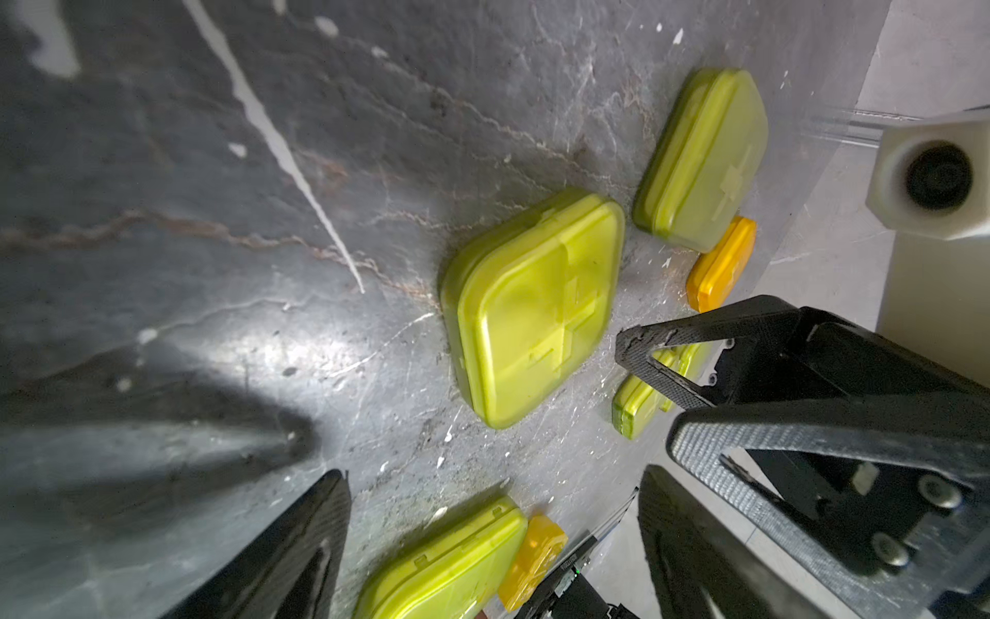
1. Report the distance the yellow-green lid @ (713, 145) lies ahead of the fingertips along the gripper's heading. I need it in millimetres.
92 mm.
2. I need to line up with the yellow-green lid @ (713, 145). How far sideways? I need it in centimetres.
My estimate is 9.1 cm to the right.
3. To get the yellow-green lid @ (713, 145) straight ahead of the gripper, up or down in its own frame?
Go up.
